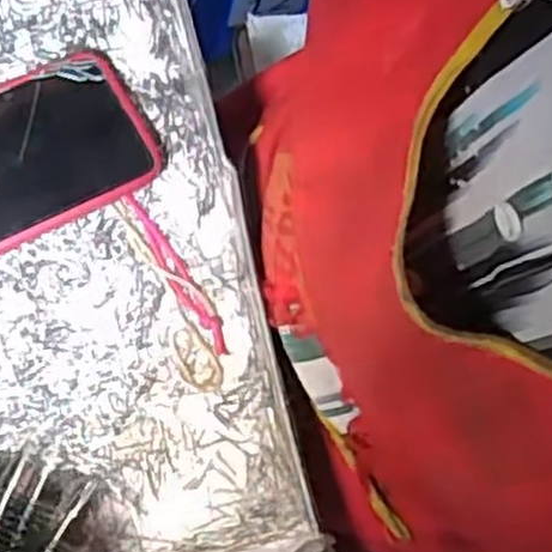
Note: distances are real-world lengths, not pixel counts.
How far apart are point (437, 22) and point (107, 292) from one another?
20.9 centimetres

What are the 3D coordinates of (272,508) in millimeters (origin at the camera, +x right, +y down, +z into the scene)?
(-3, 105, 409)

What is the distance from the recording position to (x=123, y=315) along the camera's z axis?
414mm

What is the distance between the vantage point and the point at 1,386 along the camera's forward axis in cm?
39.0

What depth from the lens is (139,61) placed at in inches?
17.37

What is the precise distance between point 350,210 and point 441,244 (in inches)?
1.40

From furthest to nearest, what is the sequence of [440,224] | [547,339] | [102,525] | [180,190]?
1. [180,190]
2. [102,525]
3. [440,224]
4. [547,339]

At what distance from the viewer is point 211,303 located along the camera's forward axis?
1.387ft

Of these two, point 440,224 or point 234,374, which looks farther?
point 234,374

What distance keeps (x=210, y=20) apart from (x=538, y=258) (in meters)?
0.90

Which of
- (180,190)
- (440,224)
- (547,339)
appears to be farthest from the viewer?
(180,190)

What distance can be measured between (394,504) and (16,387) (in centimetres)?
18.4

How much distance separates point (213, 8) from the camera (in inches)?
43.00

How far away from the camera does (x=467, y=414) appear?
330 mm

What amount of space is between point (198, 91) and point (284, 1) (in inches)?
27.25

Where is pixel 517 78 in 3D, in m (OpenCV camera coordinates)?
(0.070, -0.058, 0.267)

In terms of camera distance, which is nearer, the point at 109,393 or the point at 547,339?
the point at 547,339

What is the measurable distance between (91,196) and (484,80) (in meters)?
0.19

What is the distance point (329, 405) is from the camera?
402mm

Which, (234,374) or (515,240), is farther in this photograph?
(234,374)

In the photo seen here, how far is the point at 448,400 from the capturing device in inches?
13.22

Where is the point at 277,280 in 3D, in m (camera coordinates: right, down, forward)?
(0.000, 0.002, 0.406)

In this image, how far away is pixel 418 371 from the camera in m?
0.34
